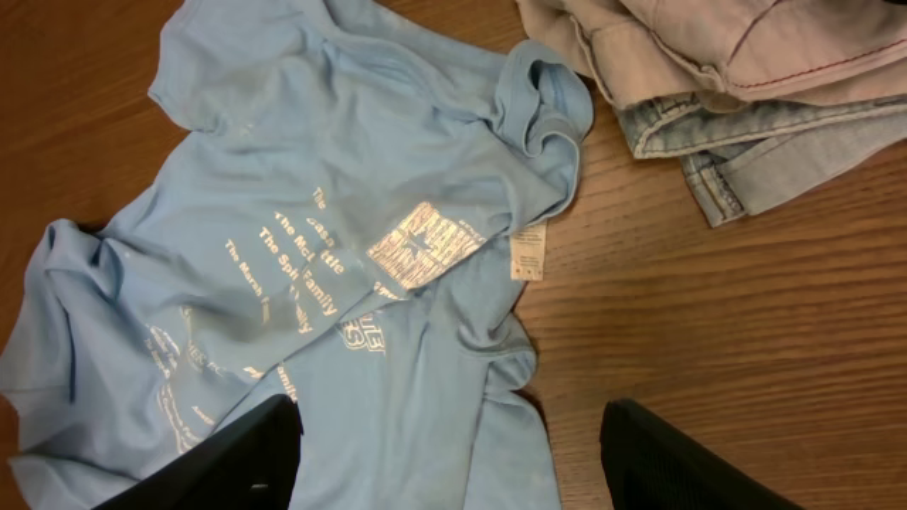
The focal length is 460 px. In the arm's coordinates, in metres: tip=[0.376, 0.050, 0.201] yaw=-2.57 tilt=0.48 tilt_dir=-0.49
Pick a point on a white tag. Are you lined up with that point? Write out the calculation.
White tag: pixel (527, 241)
Going straight down, the gripper lands at: (531, 304)
Offset right in the picture ≈ -0.001 m
Offset up in the picture ≈ 0.040 m
Picture right, in the arm's axes = (cos(yaw), sin(yaw)) = (cos(-2.57), sin(-2.57)) = (-0.841, -0.541)
Picture up, in the arm's axes = (-sin(yaw), cos(yaw)) = (0.541, -0.841)
Move = offset right × picture right + offset up × picture up = -0.001 × (-0.841, -0.541) + 0.040 × (0.541, -0.841) = (0.022, -0.033) m
Goal = tip + move = (0.376, 0.050) + (0.022, -0.033) = (0.398, 0.017) m
Distance to move = √(0.022² + (-0.033)²) = 0.040 m
Lined up (within 0.02 m)? 0.040 ≥ 0.02, so no
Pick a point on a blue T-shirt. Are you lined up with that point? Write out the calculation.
Blue T-shirt: pixel (298, 274)
Going straight down, the gripper lands at: (531, 304)
Offset right in the picture ≈ -0.172 m
Offset up in the picture ≈ 0.015 m
Picture right, in the arm's axes = (cos(yaw), sin(yaw)) = (cos(-2.57), sin(-2.57)) = (-0.841, -0.541)
Picture up, in the arm's axes = (-sin(yaw), cos(yaw)) = (0.541, -0.841)
Move = offset right × picture right + offset up × picture up = -0.172 × (-0.841, -0.541) + 0.015 × (0.541, -0.841) = (0.153, 0.080) m
Goal = tip + move = (0.376, 0.050) + (0.153, 0.080) = (0.529, 0.130) m
Distance to move = √(0.153² + 0.080²) = 0.173 m
Lined up (within 0.02 m)? 0.173 ≥ 0.02, so no
